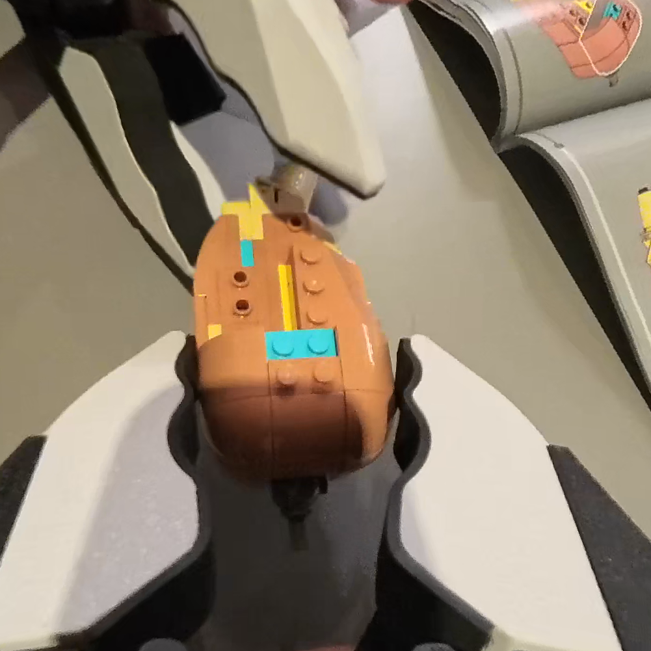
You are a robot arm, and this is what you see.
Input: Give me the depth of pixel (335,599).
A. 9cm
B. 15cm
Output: B. 15cm
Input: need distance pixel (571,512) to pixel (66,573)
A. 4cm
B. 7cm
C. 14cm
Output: B. 7cm
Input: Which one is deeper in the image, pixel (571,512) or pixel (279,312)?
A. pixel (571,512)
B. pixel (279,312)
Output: B. pixel (279,312)
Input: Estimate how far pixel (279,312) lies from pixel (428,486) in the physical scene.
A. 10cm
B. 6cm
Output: B. 6cm
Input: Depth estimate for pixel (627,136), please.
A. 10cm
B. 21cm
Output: B. 21cm
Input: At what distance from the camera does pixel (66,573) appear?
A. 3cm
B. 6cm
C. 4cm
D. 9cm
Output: B. 6cm
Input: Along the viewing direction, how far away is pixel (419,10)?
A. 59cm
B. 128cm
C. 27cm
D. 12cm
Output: C. 27cm
